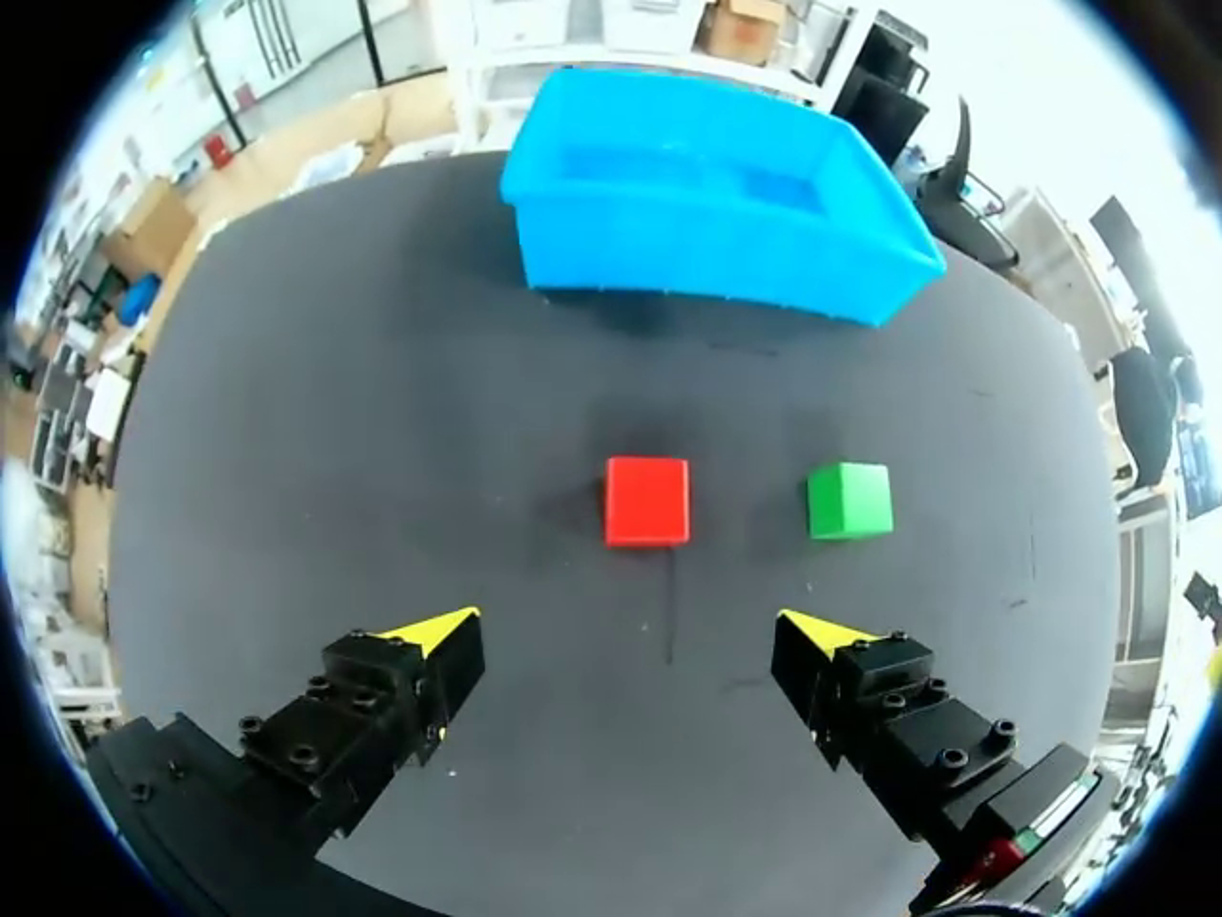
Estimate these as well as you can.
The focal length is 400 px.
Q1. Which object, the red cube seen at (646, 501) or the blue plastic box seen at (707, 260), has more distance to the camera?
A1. blue plastic box

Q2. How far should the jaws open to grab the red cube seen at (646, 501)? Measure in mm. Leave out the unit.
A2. 31

